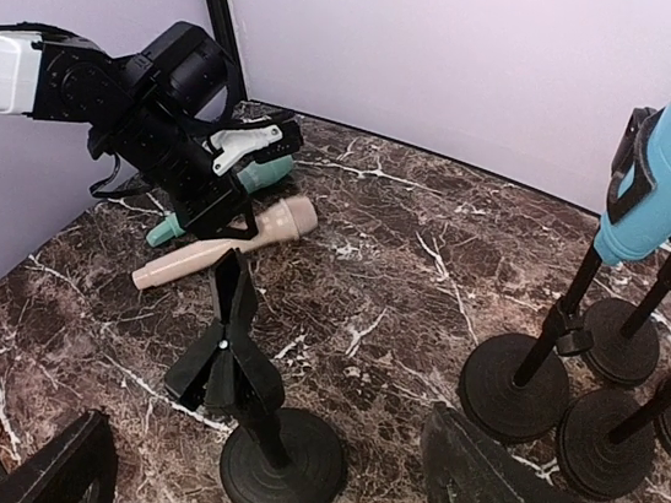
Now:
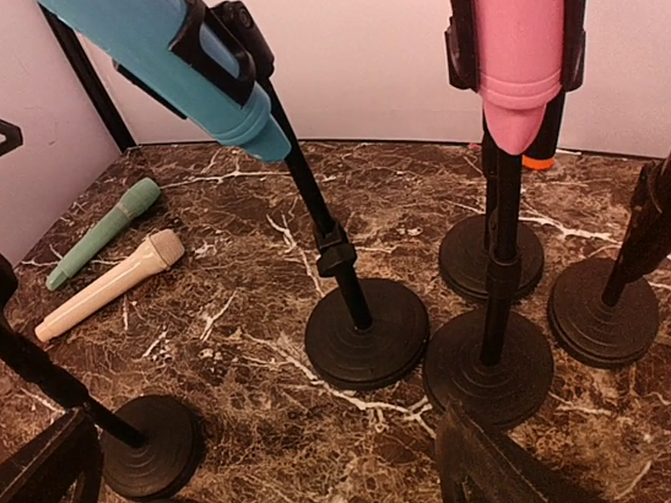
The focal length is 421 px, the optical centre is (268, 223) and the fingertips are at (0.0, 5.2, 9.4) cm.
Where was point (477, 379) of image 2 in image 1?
[605, 454]
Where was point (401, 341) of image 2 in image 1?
[549, 405]
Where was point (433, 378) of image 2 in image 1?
[570, 445]
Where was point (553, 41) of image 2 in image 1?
out of view
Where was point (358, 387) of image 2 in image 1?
[504, 439]
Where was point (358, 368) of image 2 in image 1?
[509, 422]
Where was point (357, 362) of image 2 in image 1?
[509, 416]
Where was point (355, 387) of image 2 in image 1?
[501, 438]
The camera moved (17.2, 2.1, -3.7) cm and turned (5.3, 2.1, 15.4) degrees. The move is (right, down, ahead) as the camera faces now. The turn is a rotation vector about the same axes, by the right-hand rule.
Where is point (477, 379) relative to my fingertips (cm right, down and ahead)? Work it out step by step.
In image 1: (605, 454)
Lens distortion: too large to triangulate
Estimated depth ≈ 28.2 cm
Right of the camera ≈ 16.1 cm
Down from the camera ≈ 12.1 cm
From the fingertips = (right, down, depth) − fingertips = (16.1, 12.1, 28.2) − (0.0, 5.2, 9.4) = (16.1, 6.9, 18.8) cm
Between the fingers? no
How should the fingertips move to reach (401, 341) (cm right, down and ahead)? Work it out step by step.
In image 1: (549, 405)
Lens distortion: too large to triangulate
Estimated depth ≈ 33.4 cm
Right of the camera ≈ 11.2 cm
Down from the camera ≈ 10.0 cm
From the fingertips = (right, down, depth) − fingertips = (11.2, 10.0, 33.4) − (0.0, 5.2, 9.4) = (11.2, 4.8, 24.0) cm
Between the fingers? no
